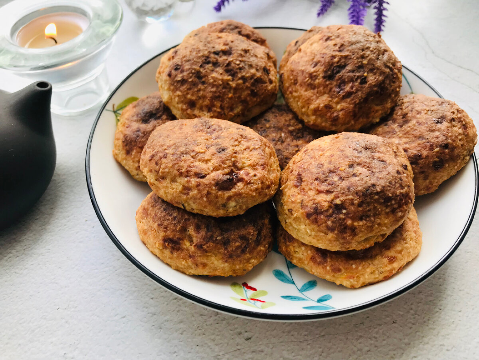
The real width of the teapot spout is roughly 19 mm.
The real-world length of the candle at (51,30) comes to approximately 41 mm.
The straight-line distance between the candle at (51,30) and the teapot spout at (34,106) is 64 mm.
